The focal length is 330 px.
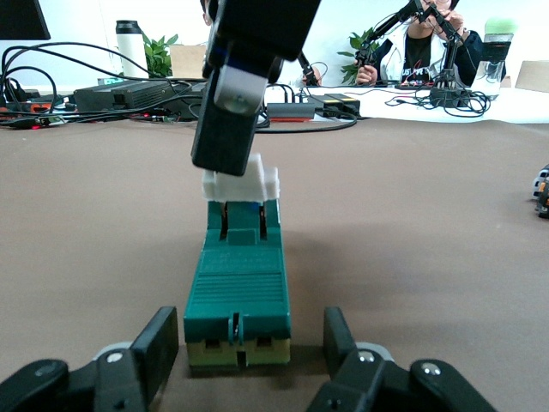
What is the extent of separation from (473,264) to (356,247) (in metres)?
0.074

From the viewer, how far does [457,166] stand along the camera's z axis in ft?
1.275

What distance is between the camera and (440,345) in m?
0.154

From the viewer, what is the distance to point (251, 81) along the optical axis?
0.490 ft

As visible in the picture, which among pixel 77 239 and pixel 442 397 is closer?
pixel 442 397

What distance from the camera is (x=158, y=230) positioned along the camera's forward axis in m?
0.257

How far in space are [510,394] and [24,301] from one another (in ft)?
0.794

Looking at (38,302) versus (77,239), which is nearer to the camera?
(38,302)

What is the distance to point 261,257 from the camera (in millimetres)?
168

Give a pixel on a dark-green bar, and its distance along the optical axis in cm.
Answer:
(238, 293), 14.6 cm

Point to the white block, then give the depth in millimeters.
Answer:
(244, 184), 187 millimeters

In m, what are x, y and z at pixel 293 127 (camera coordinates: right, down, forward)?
(0.029, -0.144, 0.580)

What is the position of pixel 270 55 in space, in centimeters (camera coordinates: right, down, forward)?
(-0.3, -6.7, 14.4)

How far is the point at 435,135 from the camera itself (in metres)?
0.532

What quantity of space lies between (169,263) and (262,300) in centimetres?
10.0

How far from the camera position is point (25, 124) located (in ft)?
1.928

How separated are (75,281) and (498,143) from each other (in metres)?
0.543

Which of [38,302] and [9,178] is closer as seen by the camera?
[38,302]

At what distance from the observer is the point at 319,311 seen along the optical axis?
17.6cm
